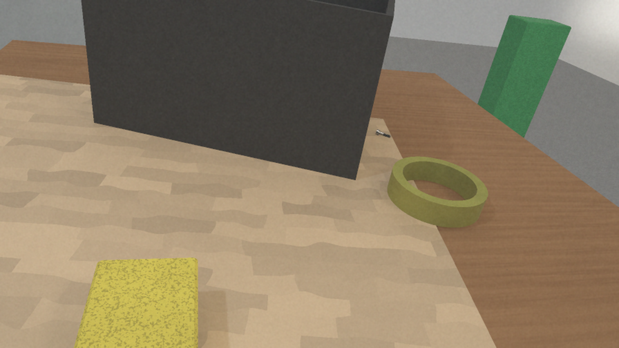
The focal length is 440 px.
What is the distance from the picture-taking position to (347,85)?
42.8 centimetres

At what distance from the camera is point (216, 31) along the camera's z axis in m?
0.42

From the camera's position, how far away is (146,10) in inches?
16.85

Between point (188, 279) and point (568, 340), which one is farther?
point (568, 340)

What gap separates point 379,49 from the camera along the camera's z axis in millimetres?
406

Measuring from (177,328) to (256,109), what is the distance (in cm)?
26.6

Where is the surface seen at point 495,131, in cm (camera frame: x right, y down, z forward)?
(28.1, -6.4, 66.9)

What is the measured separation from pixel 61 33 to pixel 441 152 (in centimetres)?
152.2

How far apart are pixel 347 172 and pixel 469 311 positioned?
192 millimetres

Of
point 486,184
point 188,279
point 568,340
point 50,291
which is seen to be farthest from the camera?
point 486,184

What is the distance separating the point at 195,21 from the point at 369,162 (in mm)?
241

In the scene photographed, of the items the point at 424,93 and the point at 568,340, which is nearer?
the point at 568,340

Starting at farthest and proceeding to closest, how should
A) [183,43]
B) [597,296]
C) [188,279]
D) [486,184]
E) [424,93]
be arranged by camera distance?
1. [424,93]
2. [486,184]
3. [183,43]
4. [597,296]
5. [188,279]

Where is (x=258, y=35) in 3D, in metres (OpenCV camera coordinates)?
(-0.049, -0.131, 0.420)

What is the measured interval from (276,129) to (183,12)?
0.14 metres

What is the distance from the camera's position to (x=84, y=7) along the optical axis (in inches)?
17.22

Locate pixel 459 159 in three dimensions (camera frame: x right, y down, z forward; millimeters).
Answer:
(191, -19, 566)

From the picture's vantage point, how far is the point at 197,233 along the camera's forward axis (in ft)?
1.19

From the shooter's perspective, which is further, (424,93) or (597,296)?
(424,93)

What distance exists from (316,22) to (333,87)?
62 millimetres

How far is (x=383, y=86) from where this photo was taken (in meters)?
0.78

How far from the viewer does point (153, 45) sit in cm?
44.3

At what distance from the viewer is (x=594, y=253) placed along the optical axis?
0.43 metres
